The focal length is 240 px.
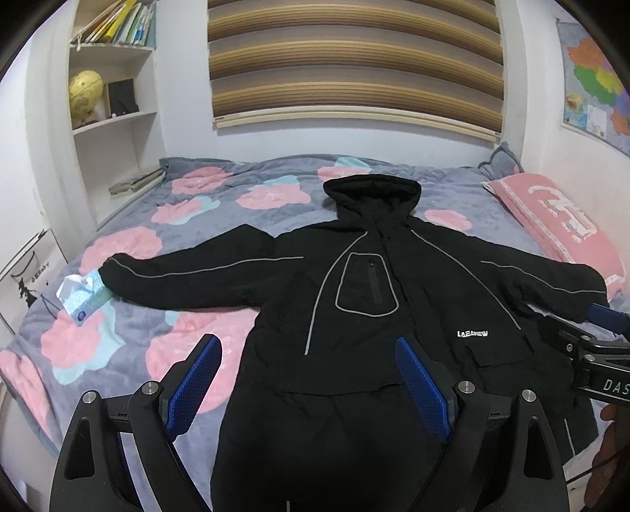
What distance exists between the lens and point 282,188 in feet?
2.623

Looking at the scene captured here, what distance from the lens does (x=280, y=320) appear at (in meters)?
0.344

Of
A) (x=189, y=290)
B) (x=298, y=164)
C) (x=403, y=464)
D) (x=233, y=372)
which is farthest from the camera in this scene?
(x=298, y=164)

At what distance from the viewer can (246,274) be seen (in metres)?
0.421

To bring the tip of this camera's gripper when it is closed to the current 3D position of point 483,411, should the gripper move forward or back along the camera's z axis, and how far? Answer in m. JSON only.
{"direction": "back", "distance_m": 0.078}

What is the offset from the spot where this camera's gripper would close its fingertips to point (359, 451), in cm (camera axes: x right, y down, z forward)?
(5.1, 15.7, 6.8)

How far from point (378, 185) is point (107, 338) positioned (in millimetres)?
764

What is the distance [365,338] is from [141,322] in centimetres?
38.8

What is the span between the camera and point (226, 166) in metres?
1.002

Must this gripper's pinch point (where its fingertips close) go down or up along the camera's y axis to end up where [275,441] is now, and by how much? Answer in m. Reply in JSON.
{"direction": "down", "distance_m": 0.147}

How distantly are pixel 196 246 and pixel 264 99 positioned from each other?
0.725 metres

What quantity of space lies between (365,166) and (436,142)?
1.280 feet

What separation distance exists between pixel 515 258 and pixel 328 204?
0.564 m

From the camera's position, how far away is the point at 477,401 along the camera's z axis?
2.28 inches

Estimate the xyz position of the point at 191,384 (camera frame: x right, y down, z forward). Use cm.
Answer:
(-4.4, 4.3, 7.5)

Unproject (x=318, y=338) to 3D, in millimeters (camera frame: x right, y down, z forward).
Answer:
(10, 99, 332)

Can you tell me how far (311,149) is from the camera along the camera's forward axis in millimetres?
993

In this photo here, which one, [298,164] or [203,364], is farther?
[298,164]

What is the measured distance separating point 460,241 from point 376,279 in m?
0.273

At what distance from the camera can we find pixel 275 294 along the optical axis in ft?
1.220

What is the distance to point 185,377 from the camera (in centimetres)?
7.4

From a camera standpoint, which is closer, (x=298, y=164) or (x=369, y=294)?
(x=369, y=294)

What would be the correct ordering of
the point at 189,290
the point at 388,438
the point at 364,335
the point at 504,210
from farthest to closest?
the point at 504,210 → the point at 189,290 → the point at 364,335 → the point at 388,438

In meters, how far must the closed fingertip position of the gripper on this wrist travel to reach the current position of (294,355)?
0.193

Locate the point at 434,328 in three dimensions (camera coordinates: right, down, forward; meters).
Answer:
(0.191, 0.094, 0.338)

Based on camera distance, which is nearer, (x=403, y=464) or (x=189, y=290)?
(x=403, y=464)

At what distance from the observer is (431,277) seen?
43.3 centimetres
